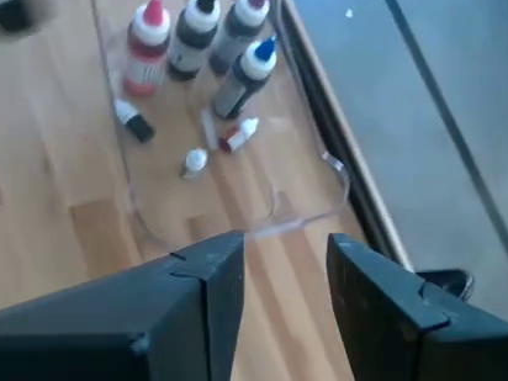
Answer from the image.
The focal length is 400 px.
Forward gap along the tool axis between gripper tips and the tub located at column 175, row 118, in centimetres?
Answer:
29.9 cm.
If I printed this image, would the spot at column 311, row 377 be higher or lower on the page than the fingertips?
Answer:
Lower.
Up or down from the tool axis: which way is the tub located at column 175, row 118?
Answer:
Down.
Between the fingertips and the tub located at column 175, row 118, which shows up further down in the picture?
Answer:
The fingertips.
